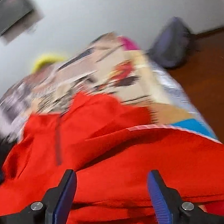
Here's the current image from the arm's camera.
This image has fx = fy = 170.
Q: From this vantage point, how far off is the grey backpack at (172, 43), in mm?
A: 1219 millimeters
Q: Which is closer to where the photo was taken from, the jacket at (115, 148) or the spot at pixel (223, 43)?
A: The jacket at (115, 148)
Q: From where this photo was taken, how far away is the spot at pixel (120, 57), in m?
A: 0.661 meters
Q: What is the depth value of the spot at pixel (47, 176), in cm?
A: 31.1 centimeters
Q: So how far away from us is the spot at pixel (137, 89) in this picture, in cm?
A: 48.1 centimeters
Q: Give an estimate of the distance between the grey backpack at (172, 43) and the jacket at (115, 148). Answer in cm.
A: 126.0 centimeters
